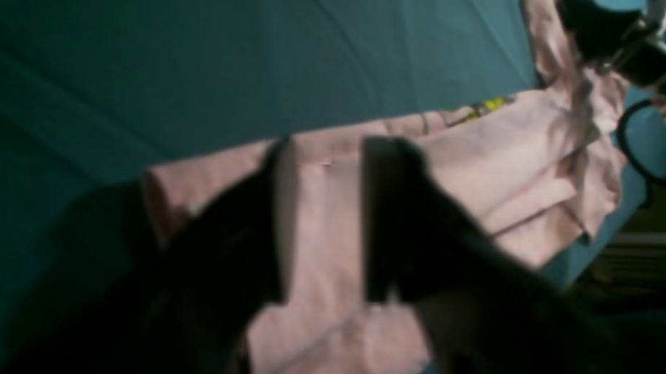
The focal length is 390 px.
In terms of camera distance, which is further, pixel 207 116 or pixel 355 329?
pixel 355 329

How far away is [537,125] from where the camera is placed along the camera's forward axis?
41.7 centimetres

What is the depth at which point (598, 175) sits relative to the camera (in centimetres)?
56.0

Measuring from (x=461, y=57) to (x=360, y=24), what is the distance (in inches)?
4.99

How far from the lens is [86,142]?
163mm

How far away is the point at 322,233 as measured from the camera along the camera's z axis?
0.745 feet

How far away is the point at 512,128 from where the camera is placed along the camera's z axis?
0.379 m

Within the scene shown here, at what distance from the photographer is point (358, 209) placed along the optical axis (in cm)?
25.1

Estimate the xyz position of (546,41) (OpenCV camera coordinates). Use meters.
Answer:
(0.251, -0.170, 0.455)

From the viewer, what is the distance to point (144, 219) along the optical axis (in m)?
0.175

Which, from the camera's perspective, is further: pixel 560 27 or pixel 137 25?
pixel 560 27

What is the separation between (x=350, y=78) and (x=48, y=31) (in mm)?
162

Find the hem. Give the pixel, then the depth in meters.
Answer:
[506, 151], 0.375 meters

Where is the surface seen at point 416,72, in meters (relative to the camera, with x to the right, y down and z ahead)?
(0.066, -0.090, 0.308)

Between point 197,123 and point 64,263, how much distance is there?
0.082m

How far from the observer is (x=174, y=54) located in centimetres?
18.9

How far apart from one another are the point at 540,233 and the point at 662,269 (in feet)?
2.541

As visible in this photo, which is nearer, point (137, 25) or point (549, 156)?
point (137, 25)
